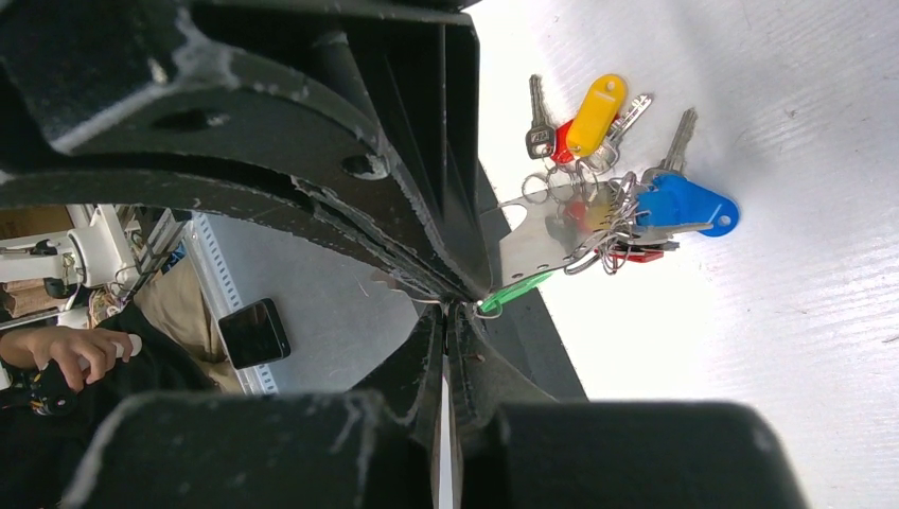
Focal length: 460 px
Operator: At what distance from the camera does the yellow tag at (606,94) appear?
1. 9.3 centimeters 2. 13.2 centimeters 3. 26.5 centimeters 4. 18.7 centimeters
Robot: 3
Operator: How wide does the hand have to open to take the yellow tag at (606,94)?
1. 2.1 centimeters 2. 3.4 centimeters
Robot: 1
